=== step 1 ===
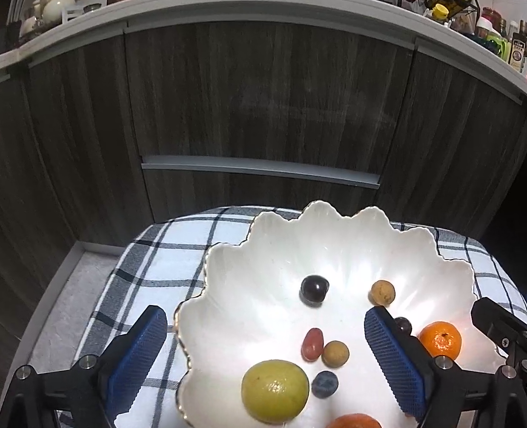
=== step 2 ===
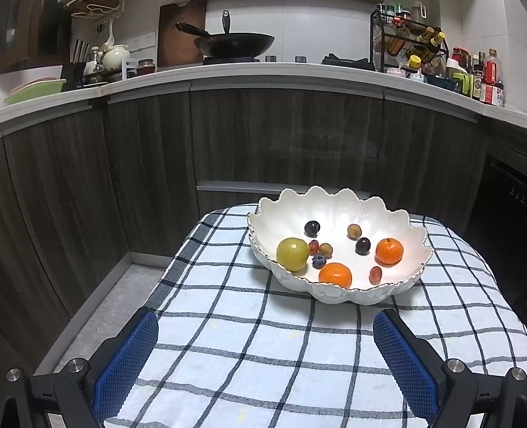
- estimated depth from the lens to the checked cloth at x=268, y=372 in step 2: 23 centimetres
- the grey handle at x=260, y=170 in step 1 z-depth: 59 centimetres
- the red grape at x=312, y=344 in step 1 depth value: 19 centimetres
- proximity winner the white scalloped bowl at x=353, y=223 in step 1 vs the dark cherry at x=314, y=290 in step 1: the dark cherry
